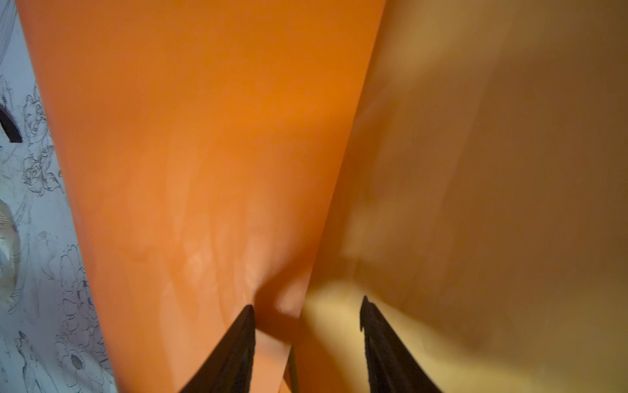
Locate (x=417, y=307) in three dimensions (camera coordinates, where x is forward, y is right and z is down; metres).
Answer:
(0.100, 0.050, 0.049)

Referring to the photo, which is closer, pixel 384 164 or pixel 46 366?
pixel 384 164

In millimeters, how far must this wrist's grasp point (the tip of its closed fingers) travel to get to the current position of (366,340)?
26

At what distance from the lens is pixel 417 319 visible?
0.330ft

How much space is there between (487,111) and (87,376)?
1.278ft

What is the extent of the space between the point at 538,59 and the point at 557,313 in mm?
87

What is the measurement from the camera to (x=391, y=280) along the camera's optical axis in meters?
0.104

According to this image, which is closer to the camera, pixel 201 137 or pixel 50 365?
pixel 201 137

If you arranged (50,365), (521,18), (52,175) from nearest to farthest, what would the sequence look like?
(521,18) → (52,175) → (50,365)

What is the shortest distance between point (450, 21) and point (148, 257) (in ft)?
0.547

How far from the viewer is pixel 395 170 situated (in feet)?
0.324

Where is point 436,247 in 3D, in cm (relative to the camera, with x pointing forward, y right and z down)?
(9.6, 5.6, 2.3)

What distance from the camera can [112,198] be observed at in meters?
0.110

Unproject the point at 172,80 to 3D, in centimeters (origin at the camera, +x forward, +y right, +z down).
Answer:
(8.7, -5.4, -4.1)

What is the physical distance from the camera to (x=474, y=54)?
0.084 m

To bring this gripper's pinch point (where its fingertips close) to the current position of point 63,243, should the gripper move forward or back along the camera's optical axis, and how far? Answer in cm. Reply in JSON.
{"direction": "forward", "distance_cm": 13.3}

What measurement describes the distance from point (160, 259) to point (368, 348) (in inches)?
4.06

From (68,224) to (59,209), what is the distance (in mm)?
23

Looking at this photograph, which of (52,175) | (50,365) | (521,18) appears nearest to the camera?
(521,18)

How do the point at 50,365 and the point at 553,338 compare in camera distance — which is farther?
the point at 50,365

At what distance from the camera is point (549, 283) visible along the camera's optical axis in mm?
82

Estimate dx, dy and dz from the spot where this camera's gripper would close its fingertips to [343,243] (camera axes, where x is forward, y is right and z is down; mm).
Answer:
(16, 19, -26)

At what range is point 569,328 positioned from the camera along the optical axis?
0.081m

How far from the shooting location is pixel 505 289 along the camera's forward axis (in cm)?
8.8

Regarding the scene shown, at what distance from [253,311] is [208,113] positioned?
0.075 metres

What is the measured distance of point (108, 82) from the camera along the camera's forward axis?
98 mm

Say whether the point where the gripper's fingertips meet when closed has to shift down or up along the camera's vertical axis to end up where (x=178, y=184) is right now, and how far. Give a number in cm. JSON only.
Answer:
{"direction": "up", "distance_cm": 5.3}
